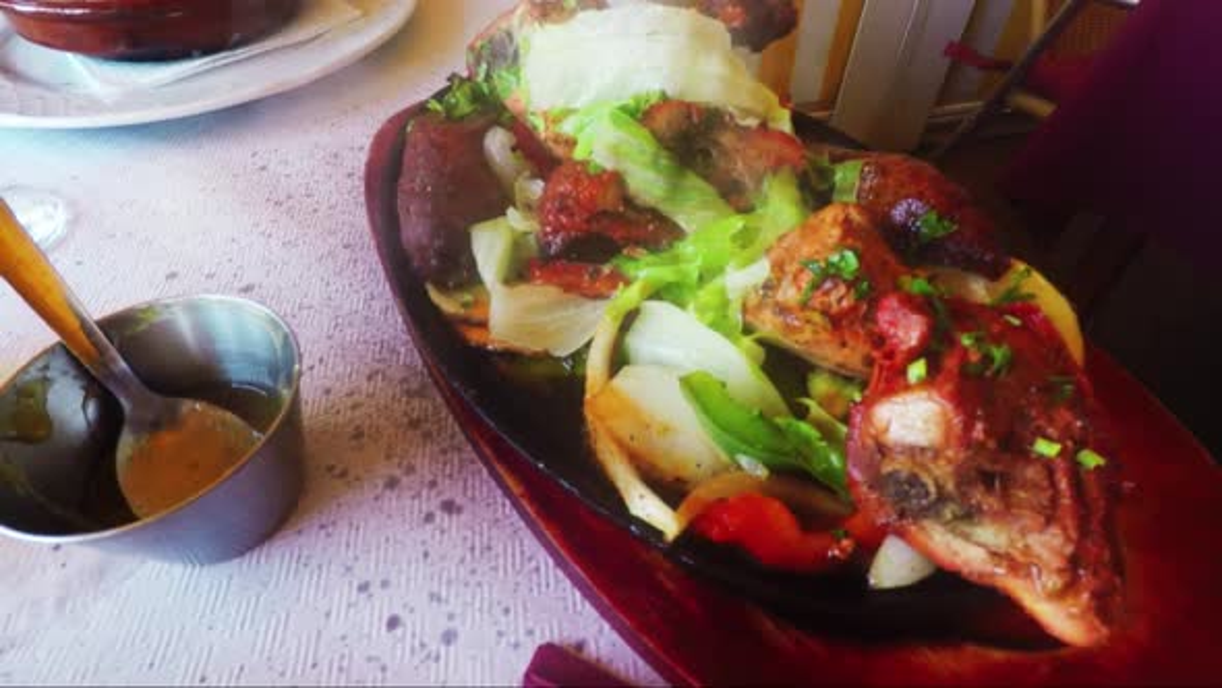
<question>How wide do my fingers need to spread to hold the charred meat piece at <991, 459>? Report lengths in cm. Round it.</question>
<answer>6 cm</answer>
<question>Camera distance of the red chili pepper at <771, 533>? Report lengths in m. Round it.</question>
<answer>Depth: 0.26 m.</answer>
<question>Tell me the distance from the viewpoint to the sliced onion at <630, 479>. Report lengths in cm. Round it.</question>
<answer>That's 28 cm.</answer>
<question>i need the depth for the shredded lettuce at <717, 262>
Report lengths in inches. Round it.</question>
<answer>13 in or so.</answer>
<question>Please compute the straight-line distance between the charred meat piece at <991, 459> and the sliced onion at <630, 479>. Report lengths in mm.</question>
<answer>roughly 92 mm</answer>
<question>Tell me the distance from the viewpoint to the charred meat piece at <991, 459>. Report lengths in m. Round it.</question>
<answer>That's 0.23 m.</answer>
